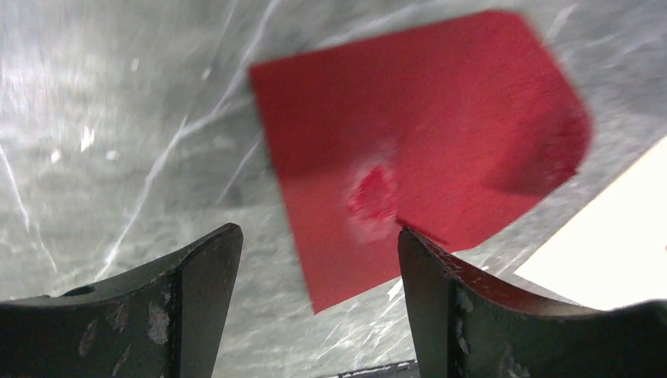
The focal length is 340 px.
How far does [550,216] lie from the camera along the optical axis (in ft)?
0.903

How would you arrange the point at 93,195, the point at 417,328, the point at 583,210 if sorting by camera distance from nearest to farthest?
the point at 417,328 → the point at 93,195 → the point at 583,210

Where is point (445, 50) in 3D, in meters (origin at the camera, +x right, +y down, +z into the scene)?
(0.050, -0.063, 0.151)

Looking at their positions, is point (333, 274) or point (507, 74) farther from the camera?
point (333, 274)

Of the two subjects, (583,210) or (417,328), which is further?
(583,210)

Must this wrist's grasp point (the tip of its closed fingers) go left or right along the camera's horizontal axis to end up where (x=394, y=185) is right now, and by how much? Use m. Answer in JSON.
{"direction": "right", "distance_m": 0.040}

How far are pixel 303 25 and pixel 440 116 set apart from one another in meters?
0.083

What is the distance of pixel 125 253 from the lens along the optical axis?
0.517ft

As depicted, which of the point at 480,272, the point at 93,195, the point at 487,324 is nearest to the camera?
the point at 487,324

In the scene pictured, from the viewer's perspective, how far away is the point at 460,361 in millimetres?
78

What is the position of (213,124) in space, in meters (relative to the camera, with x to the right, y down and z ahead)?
(-0.048, -0.027, 0.137)

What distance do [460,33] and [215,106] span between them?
0.361 feet

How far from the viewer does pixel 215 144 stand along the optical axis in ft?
0.465

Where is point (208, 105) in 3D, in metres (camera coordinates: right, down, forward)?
(-0.048, -0.033, 0.131)

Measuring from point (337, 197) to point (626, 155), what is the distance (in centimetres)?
24.4

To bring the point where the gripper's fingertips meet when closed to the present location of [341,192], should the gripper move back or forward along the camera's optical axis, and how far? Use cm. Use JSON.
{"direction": "forward", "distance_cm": 3.0}

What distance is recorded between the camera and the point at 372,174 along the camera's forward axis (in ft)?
0.586

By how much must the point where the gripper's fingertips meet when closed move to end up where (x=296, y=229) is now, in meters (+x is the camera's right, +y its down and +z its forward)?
(-0.014, 0.003, 0.035)

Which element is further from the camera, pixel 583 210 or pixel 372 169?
pixel 583 210

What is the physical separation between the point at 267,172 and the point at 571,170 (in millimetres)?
222

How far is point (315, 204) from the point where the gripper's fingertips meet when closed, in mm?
31

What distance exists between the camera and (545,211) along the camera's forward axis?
268 mm

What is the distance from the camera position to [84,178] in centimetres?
13.1

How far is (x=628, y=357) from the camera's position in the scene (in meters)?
0.038

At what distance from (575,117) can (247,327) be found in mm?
250

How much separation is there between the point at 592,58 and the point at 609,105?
0.158 feet

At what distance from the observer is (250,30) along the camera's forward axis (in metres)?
0.121
